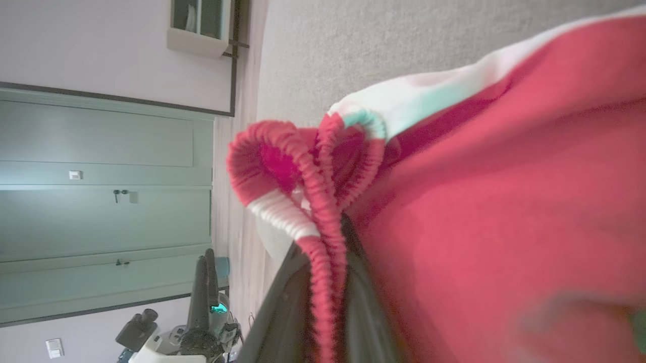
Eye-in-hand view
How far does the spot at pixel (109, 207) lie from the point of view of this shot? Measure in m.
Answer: It's roughly 2.50 m from the lens.
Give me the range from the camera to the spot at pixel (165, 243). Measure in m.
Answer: Approximately 2.91 m.
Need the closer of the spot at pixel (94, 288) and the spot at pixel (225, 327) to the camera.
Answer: It's the spot at pixel (225, 327).
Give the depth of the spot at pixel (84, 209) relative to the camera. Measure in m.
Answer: The depth is 2.41 m.
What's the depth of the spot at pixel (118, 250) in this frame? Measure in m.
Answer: The spot at pixel (118, 250) sits about 2.71 m away.
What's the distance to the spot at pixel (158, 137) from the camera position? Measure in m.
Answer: I'd estimate 2.46 m.
